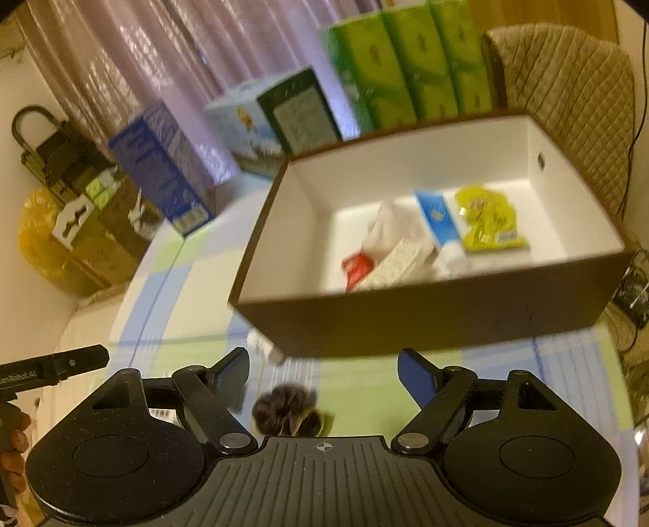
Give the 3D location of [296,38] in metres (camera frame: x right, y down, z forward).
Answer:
(-0.127, -1.111, 1.062)

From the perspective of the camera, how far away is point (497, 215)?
325mm

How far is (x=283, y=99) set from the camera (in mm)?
425

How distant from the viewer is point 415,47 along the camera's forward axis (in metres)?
0.340

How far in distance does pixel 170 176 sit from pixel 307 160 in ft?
1.002

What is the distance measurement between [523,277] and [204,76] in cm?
155.0

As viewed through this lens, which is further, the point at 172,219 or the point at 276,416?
the point at 172,219

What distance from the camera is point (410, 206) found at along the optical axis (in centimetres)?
41.3

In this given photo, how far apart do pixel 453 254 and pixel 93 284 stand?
1686 millimetres

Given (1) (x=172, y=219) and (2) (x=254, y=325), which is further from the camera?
(1) (x=172, y=219)

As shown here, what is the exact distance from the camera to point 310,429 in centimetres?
25.9

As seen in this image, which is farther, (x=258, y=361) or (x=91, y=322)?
(x=91, y=322)

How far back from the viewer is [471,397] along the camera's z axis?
80 millimetres

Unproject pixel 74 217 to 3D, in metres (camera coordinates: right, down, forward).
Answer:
(-1.316, -0.338, 1.175)

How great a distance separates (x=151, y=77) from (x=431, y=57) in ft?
4.947

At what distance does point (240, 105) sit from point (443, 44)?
351 millimetres

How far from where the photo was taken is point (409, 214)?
0.354m

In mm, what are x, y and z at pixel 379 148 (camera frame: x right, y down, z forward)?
(73, -173, 367)

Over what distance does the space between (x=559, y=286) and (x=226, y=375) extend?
0.221 m

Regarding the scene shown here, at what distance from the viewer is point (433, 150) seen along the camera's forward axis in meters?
0.354

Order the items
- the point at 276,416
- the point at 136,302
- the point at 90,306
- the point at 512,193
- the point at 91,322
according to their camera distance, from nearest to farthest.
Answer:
the point at 276,416 < the point at 512,193 < the point at 136,302 < the point at 91,322 < the point at 90,306

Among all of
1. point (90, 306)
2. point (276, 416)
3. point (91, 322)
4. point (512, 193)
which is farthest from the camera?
point (90, 306)

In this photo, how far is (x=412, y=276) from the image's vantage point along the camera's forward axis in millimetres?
318
